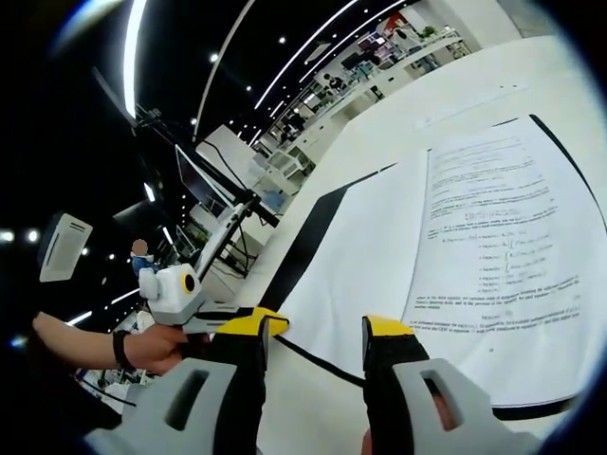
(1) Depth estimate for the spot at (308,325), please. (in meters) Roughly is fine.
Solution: 0.22
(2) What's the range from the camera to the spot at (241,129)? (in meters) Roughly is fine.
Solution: 4.92
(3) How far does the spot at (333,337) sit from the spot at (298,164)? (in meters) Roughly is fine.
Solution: 3.11
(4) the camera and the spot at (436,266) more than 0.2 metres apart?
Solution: no
